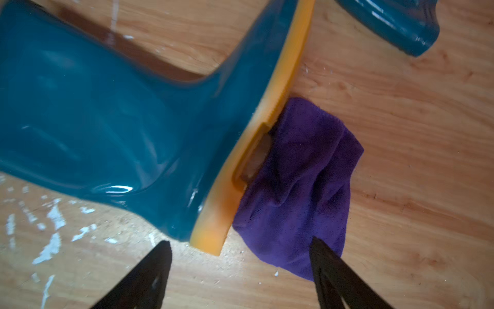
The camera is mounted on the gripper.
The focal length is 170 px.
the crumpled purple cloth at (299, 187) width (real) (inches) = 4.2
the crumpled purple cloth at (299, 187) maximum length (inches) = 6.6
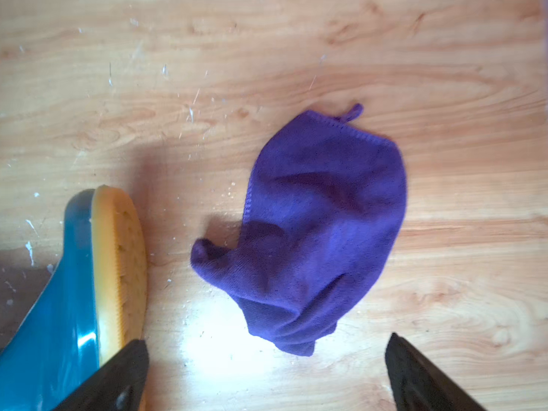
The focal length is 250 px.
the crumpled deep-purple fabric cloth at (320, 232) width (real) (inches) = 5.5
